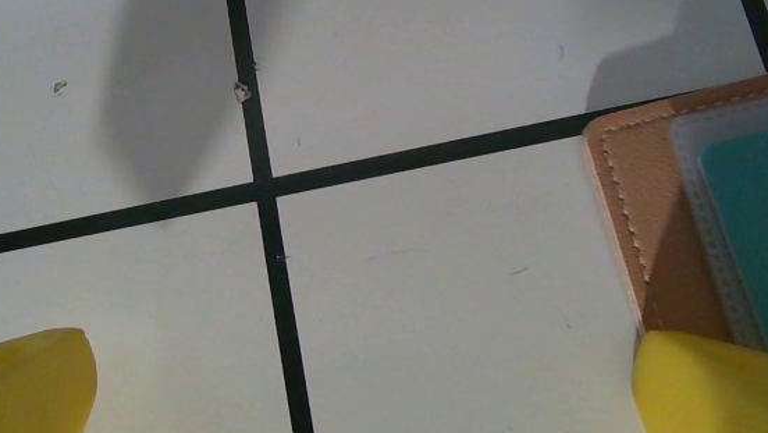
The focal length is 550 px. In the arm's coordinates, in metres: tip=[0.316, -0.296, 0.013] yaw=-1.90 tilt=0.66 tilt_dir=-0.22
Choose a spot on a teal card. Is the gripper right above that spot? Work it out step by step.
Teal card: at (752, 171)
Where the gripper would land: (366, 351)
Offset right in the picture ≈ 0.069 m
Offset up in the picture ≈ 0.032 m
Picture right, in the arm's axes = (cos(yaw), sin(yaw)) = (cos(-1.90), sin(-1.90)) = (-0.323, -0.946)
Picture up, in the arm's axes = (-sin(yaw), cos(yaw)) = (0.946, -0.323)
Move = offset right * picture right + offset up * picture up = 0.069 * (-0.323, -0.946) + 0.032 * (0.946, -0.323) = (0.008, -0.076) m
Goal = tip + move = (0.316, -0.296) + (0.008, -0.076) = (0.324, -0.372) m
Length of the move = sqrt(0.008^2 + (-0.076)^2) = 0.076 m
Lined up (within 0.02 m)? 0.076 >= 0.02, so no
